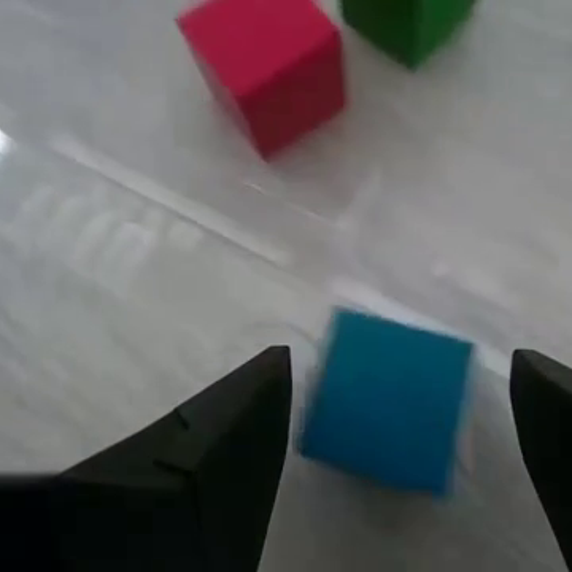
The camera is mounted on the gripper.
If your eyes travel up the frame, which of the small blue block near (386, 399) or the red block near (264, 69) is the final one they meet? the red block
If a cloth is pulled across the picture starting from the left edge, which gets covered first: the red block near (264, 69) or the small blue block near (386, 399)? the red block
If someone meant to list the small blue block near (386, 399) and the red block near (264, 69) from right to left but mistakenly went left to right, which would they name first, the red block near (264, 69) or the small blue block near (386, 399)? the red block
